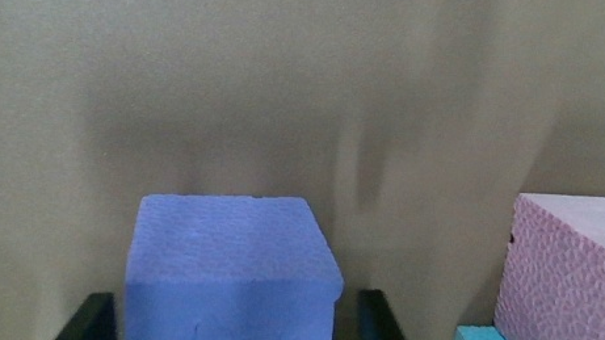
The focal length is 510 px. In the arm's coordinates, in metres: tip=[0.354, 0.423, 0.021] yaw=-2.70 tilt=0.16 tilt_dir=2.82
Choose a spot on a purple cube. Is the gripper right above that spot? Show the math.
Purple cube: at (230, 309)
Where the gripper would land: (236, 306)
Offset right in the picture ≈ -0.003 m
Offset up in the picture ≈ 0.020 m
Picture right, in the arm's axes = (cos(yaw), sin(yaw)) = (cos(-2.70), sin(-2.70)) = (-0.904, -0.427)
Picture up, in the arm's axes = (-sin(yaw), cos(yaw)) = (0.427, -0.904)
Move = offset right × picture right + offset up × picture up = -0.003 × (-0.904, -0.427) + 0.020 × (0.427, -0.904) = (0.011, -0.017) m
Goal = tip + move = (0.354, 0.423) + (0.011, -0.017) = (0.365, 0.406) m
Length of the move = √(0.011² + (-0.017)²) = 0.02025 m
Lined up (within 0.02 m)? 0.02025 ≥ 0.02, so no
